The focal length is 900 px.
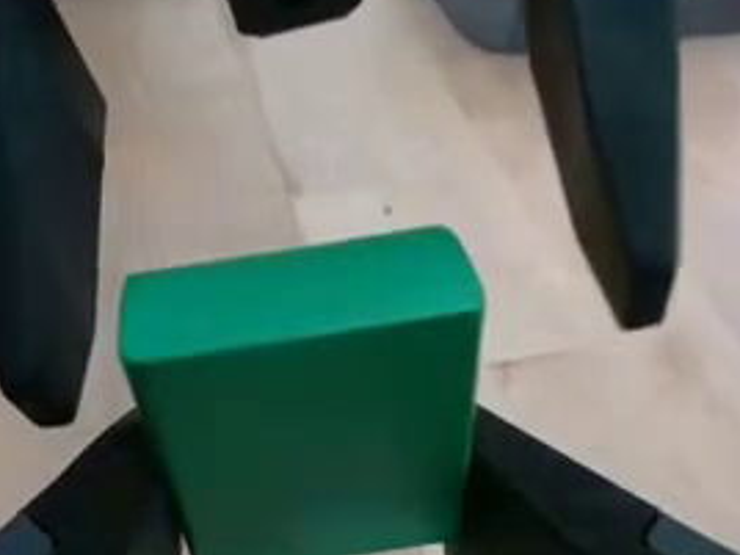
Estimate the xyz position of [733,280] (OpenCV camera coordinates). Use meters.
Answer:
(0.137, 0.001, 0.371)

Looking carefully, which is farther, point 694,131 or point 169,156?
point 694,131

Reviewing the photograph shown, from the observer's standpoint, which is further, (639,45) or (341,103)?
(341,103)

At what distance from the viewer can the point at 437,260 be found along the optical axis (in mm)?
80

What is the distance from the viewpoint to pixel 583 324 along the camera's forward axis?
344mm

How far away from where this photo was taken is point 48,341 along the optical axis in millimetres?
87

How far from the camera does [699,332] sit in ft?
1.144

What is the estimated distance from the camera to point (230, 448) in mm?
83

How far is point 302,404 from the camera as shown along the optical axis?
0.081 metres

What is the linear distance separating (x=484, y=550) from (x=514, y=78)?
388mm

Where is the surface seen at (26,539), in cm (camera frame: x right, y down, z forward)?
(-2.7, 2.0, 6.6)

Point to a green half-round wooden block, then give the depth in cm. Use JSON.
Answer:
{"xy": [302, 423], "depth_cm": 8.2}

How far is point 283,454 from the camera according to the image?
8.5 cm

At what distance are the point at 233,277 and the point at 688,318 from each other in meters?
0.302

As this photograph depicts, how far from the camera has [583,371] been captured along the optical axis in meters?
0.328

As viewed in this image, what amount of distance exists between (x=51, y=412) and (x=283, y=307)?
2.9 cm

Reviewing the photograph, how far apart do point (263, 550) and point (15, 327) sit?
35 millimetres

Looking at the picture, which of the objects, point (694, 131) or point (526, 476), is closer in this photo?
point (526, 476)
